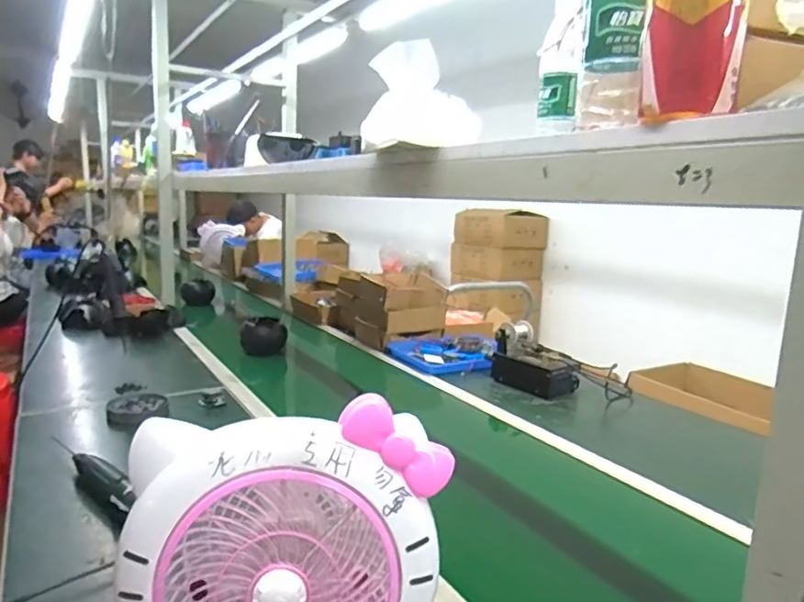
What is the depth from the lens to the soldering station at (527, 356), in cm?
138.7
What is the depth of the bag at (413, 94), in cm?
66.3
